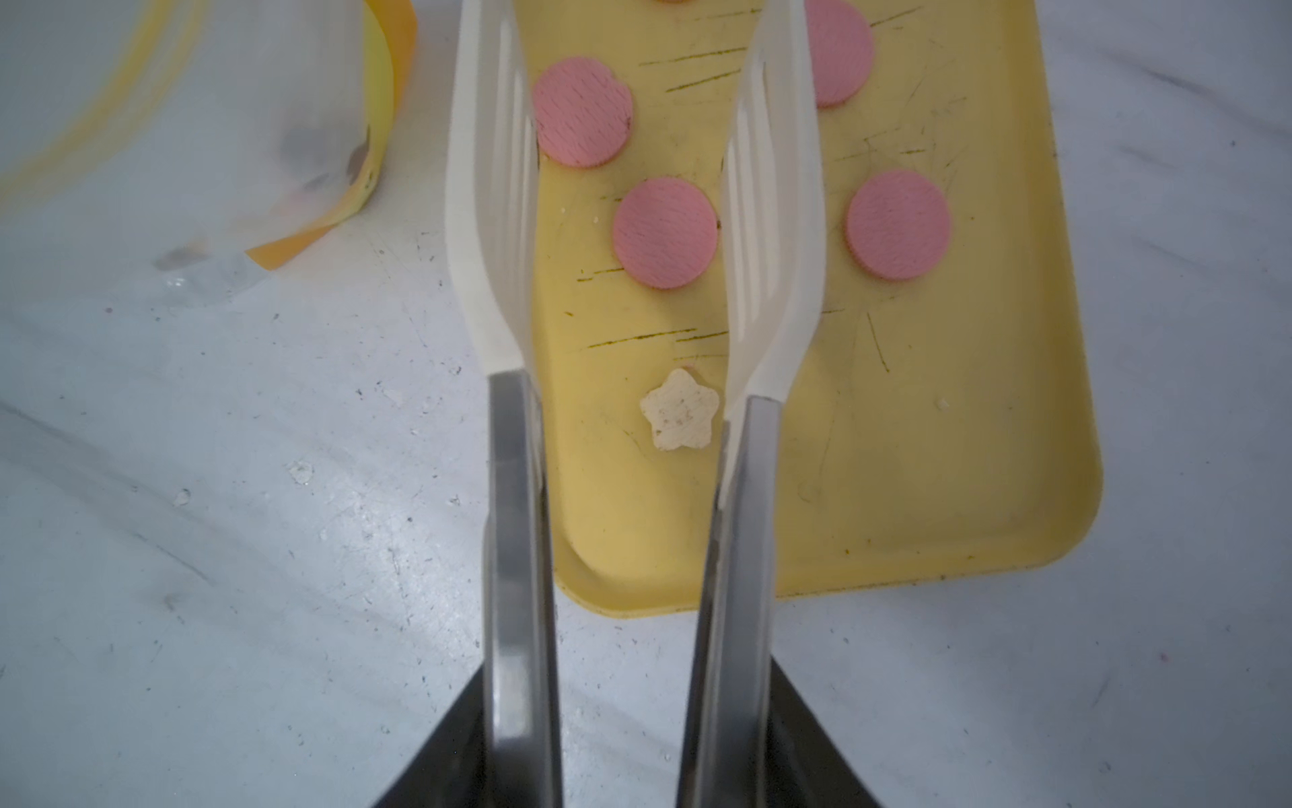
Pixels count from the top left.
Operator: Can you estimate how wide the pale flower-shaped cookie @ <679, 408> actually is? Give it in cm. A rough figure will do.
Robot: 3 cm
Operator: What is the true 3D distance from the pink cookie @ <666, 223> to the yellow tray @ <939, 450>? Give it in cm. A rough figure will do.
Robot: 14 cm
